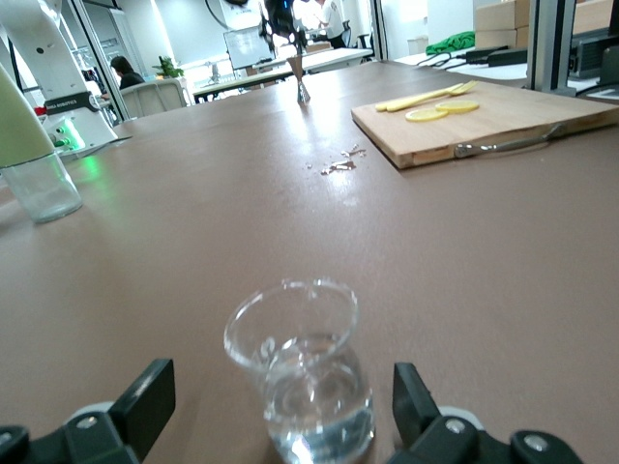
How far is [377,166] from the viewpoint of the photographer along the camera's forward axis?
42.8 centimetres

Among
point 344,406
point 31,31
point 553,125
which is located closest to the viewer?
point 344,406

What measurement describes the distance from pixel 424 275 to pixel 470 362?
0.233 ft

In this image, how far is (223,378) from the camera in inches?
7.56

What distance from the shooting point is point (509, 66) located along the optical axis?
0.893 metres

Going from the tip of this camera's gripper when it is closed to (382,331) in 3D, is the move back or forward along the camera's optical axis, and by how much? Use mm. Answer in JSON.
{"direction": "forward", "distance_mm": 34}

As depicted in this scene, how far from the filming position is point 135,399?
0.389ft

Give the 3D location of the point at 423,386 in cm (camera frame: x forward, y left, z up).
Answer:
(12.8, -3.8, -5.2)

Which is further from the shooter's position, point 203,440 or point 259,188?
point 259,188

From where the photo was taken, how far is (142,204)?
0.497 m

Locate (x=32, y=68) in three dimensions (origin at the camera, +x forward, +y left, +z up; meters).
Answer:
(0.912, 0.687, 0.407)

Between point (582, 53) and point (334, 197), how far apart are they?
1.760 ft

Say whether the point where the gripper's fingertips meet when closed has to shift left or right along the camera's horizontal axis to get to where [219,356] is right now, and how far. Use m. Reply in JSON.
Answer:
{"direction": "left", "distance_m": 0.041}

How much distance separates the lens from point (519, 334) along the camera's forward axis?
0.176m

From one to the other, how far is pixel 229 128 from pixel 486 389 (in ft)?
2.774

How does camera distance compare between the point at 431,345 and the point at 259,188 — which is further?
the point at 259,188

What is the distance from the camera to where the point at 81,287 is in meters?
0.318

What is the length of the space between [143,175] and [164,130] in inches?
19.77

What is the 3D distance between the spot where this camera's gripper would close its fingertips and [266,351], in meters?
0.041

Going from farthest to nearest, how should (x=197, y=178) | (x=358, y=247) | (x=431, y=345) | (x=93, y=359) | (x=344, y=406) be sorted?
(x=197, y=178) > (x=358, y=247) > (x=93, y=359) > (x=431, y=345) > (x=344, y=406)

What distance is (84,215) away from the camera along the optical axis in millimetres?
508

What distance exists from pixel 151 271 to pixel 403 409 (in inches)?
9.96

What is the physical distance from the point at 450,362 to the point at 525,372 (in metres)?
0.030

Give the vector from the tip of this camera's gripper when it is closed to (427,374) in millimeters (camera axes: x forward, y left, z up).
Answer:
(4, -63, -4)

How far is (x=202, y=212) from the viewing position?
420 mm

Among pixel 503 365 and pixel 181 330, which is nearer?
pixel 503 365

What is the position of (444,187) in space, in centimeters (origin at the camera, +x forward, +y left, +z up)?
(34.1, -12.1, 4.3)
